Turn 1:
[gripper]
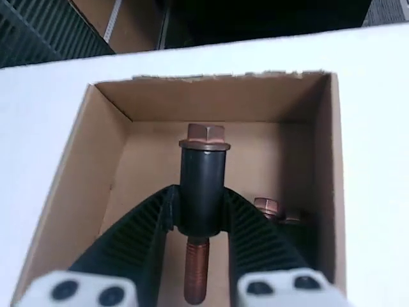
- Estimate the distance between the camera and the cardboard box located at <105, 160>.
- Roughly 216 millimeters
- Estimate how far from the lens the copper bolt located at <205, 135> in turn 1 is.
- Roughly 124 millimeters
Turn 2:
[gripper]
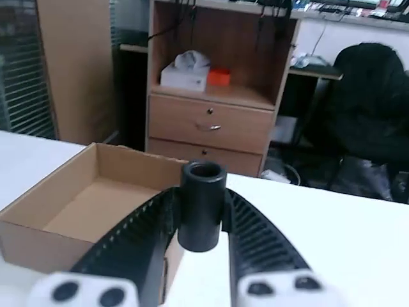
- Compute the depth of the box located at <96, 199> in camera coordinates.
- Roughly 337 millimeters
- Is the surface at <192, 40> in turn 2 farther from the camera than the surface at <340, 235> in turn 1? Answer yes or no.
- Yes
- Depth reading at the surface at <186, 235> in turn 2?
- Roughly 134 millimeters
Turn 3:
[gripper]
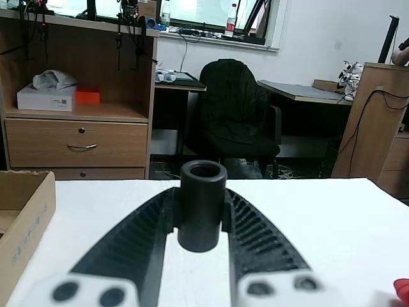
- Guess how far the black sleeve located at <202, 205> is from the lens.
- Roughly 123 millimeters
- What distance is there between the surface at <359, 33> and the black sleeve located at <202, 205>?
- Roughly 2622 millimeters
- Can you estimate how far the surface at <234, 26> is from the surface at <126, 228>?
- Roughly 2236 millimeters
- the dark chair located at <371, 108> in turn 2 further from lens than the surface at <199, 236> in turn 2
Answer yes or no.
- Yes
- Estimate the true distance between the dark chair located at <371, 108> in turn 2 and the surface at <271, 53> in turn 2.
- Roughly 653 millimeters
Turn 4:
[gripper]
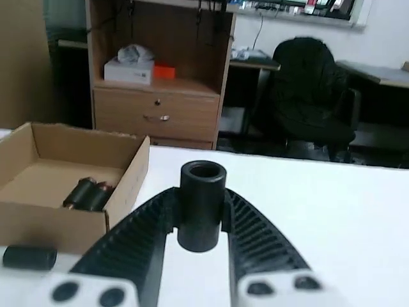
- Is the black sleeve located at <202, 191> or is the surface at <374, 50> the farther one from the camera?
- The surface at <374, 50>
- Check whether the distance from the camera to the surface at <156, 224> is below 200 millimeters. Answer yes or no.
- Yes
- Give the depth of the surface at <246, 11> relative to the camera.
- Roughly 1918 millimeters
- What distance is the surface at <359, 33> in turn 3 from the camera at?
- Roughly 2262 millimeters
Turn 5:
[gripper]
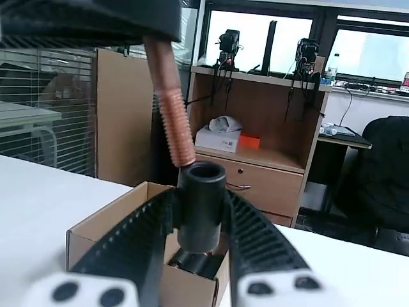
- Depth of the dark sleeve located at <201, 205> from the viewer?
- Roughly 124 millimeters
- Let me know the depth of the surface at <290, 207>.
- Roughly 1227 millimeters
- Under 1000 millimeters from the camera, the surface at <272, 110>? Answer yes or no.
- No
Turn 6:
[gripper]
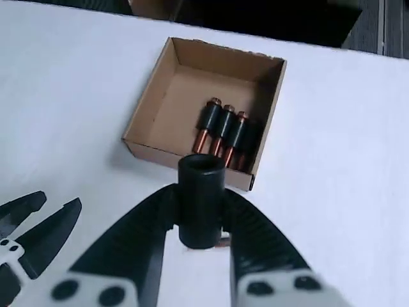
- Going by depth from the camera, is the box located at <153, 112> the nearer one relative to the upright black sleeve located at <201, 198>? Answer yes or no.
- No
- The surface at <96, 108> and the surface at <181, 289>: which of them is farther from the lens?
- The surface at <96, 108>
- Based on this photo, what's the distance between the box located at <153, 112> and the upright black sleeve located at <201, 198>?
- Roughly 262 millimeters
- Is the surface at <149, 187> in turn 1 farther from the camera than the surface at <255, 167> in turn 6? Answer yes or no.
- No
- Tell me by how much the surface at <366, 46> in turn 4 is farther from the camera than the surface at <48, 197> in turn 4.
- Roughly 1681 millimeters
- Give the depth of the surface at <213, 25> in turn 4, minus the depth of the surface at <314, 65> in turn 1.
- 1105 millimeters
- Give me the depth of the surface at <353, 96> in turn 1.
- Roughly 203 millimeters
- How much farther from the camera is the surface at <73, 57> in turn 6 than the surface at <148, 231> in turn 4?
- 309 millimeters
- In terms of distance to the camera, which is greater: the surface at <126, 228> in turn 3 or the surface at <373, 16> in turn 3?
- The surface at <373, 16> in turn 3
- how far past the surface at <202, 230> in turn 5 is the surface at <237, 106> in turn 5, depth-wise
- Roughly 1360 millimeters
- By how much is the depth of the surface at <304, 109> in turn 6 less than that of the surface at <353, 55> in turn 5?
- 1609 millimeters
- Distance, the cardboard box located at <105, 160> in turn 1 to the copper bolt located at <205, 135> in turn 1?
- Roughly 120 millimeters
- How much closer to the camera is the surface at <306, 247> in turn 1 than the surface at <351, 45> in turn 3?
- 2120 millimeters
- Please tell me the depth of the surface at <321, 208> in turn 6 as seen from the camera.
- Roughly 316 millimeters
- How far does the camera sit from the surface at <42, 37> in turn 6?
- Roughly 426 millimeters
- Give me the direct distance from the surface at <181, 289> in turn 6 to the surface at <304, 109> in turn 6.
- Roughly 253 millimeters
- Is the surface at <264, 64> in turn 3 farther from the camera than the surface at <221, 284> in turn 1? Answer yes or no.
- Yes
